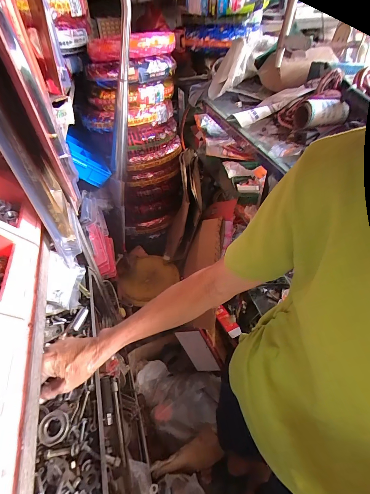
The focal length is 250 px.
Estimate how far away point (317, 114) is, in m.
0.660
